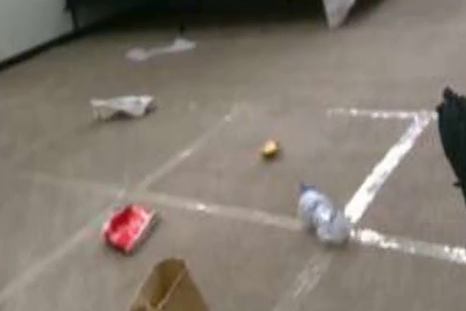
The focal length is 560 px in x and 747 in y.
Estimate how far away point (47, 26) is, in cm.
374.0
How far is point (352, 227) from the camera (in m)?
1.174
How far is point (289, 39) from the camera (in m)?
2.647
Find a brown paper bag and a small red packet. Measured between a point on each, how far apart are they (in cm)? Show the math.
Brown paper bag: pixel (167, 309), depth ~ 96.9 cm
Small red packet: pixel (129, 226), depth ~ 133.1 cm
Gap in the image plane ~ 10.8 cm
Depth gap = 133.1 - 96.9 = 36.2 cm
Straight-line distance = sqrt(gap in the image plane**2 + depth gap**2) = sqrt(10.8**2 + 36.2**2) = 37.8 cm
